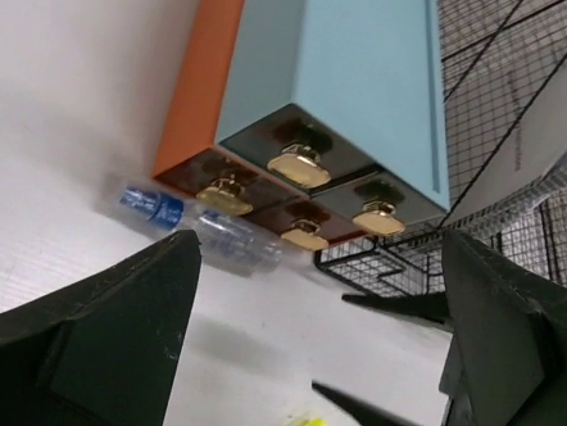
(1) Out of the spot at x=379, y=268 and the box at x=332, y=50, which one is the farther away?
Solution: The spot at x=379, y=268
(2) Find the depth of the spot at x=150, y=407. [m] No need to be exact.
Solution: 0.12 m
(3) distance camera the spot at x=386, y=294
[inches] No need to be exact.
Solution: 21 in
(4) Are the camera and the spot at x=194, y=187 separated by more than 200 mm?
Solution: Yes
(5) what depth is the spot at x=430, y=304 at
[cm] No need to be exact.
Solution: 28 cm
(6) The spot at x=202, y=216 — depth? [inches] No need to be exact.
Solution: 14 in
